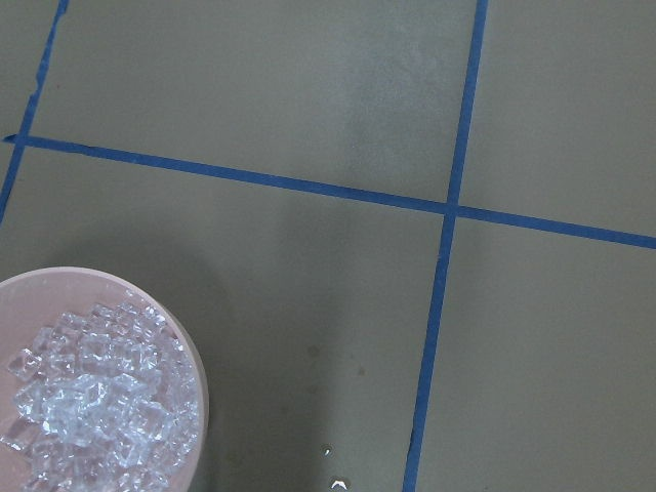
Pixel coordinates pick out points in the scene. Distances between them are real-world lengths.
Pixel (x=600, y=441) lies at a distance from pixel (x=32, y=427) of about 44.5 cm.
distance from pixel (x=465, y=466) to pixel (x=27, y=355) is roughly 36.1 cm
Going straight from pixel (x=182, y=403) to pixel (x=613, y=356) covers 34.6 cm.
